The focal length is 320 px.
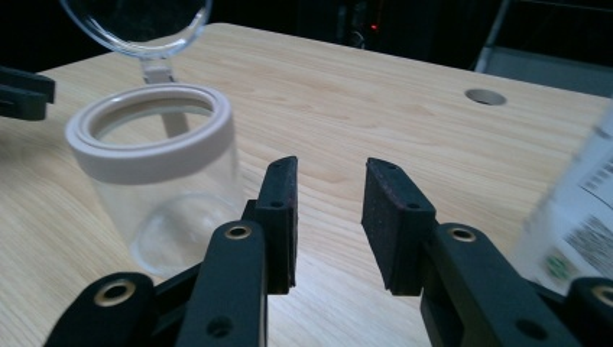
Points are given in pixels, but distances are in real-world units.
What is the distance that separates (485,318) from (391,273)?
1.30 inches

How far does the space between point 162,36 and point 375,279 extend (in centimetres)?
19.1

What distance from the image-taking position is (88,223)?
22.2 centimetres

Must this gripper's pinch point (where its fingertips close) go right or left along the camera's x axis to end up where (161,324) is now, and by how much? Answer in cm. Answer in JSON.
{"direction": "left", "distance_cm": 3.6}

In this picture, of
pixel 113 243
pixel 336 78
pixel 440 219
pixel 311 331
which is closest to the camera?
pixel 311 331

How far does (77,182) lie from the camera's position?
10.11 inches

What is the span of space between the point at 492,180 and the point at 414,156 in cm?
6.7

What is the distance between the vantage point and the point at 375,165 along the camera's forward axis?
0.10 metres

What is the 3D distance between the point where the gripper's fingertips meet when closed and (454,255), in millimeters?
55

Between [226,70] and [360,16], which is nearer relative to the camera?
[226,70]

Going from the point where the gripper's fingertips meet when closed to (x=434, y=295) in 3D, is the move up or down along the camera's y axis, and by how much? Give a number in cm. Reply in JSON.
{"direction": "down", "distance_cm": 2.1}

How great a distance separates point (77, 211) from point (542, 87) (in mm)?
544

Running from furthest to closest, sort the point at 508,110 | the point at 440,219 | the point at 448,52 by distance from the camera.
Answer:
the point at 448,52 > the point at 508,110 > the point at 440,219

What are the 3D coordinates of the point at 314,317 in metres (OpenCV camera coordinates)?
(0.005, 0.079, 0.171)

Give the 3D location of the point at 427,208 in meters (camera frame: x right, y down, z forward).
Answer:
(0.028, 0.008, 0.074)

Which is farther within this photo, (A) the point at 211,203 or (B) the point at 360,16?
(B) the point at 360,16

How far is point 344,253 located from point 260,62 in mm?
366

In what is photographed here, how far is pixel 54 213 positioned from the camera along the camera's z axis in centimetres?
22.9

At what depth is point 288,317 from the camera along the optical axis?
171 millimetres

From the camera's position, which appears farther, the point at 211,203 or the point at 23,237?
the point at 23,237

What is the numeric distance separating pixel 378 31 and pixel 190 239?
1.85 m

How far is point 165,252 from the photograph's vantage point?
6.82 inches

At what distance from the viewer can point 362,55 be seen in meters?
0.52

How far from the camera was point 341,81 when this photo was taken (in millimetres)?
428

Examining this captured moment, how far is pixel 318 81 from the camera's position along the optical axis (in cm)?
42.7

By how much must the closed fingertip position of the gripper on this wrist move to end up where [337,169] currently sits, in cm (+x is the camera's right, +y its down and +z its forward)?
(1.9, -0.9, 16.2)

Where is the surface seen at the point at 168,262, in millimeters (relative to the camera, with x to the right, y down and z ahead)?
(-78, 51, 178)
